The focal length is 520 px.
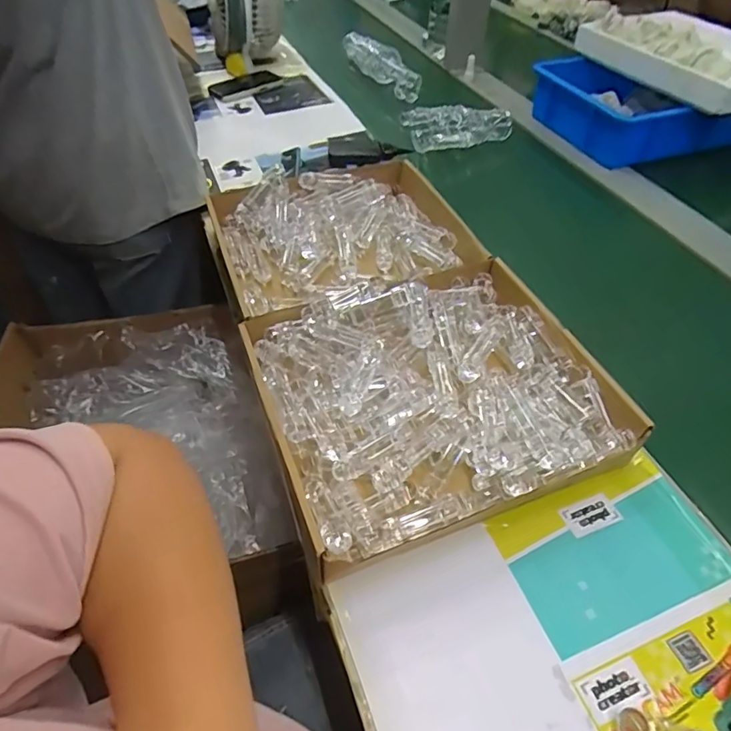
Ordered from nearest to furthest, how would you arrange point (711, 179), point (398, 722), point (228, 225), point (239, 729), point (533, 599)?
1. point (239, 729)
2. point (398, 722)
3. point (533, 599)
4. point (228, 225)
5. point (711, 179)

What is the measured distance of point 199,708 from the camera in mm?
244

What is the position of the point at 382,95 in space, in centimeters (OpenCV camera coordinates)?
(4.2, -66.7, 127.9)

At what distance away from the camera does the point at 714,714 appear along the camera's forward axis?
36.4 cm

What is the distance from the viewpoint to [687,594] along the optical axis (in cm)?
41.7

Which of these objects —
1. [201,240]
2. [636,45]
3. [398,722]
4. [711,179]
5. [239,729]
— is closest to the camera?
[239,729]

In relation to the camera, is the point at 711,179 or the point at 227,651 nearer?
the point at 227,651

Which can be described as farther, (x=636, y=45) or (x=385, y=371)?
(x=636, y=45)

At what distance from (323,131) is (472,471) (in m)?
0.909

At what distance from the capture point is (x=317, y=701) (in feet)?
1.551

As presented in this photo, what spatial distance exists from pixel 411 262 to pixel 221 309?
0.295 meters

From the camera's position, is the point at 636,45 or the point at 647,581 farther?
the point at 636,45

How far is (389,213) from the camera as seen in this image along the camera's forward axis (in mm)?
744

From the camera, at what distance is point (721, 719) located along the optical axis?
362 mm

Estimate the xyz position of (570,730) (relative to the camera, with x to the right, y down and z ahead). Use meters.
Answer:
(0.142, 0.252, 0.358)

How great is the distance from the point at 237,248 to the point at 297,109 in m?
0.504

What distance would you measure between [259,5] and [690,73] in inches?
33.67

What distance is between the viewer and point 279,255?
0.689m

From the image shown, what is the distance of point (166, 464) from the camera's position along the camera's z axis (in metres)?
0.298

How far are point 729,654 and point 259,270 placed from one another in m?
0.594

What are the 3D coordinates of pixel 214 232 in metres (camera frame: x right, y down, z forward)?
(-0.219, -0.193, 0.752)

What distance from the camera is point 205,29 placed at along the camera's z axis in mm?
1390

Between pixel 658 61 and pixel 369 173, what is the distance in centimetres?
56.0
